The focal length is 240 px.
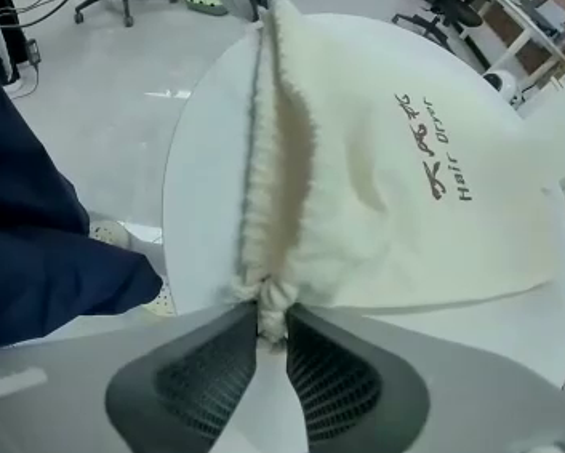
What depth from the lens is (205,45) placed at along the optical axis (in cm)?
99.4

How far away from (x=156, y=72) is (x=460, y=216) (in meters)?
1.219

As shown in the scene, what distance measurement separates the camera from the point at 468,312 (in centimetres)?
13.7

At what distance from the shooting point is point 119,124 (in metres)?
0.778

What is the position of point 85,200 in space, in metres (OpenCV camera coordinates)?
(-0.677, -0.066, 0.688)

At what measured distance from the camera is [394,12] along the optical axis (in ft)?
5.654

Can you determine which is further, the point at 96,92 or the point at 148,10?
the point at 148,10

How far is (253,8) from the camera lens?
0.545ft

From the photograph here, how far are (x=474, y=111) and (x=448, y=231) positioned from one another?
0.151 m

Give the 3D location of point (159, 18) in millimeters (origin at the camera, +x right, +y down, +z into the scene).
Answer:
(-714, -1177, 979)

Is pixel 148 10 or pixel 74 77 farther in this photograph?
pixel 148 10

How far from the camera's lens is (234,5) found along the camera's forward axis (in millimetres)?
157

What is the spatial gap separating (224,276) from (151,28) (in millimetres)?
1537

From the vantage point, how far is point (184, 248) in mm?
119

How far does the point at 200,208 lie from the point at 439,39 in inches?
102.54

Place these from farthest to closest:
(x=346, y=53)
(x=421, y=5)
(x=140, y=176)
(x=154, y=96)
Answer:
(x=421, y=5) > (x=154, y=96) > (x=140, y=176) > (x=346, y=53)

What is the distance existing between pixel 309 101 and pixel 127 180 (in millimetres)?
831

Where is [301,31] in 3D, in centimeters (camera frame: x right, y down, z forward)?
(1.8, -16.4, 16.4)

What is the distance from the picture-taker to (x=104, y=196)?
0.713 metres

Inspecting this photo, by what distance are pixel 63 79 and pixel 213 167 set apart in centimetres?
133.1

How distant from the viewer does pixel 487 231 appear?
0.496ft

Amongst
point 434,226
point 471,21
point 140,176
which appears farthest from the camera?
point 471,21

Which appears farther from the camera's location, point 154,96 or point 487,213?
point 154,96
